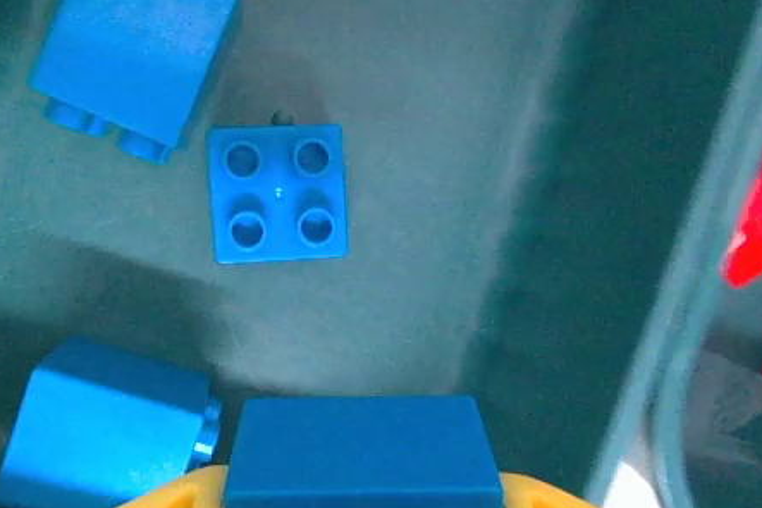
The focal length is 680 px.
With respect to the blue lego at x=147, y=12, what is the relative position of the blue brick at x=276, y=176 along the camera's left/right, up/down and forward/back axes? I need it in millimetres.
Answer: right: 24 mm, down: 31 mm, forward: 21 mm
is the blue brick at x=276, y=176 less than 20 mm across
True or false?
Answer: false
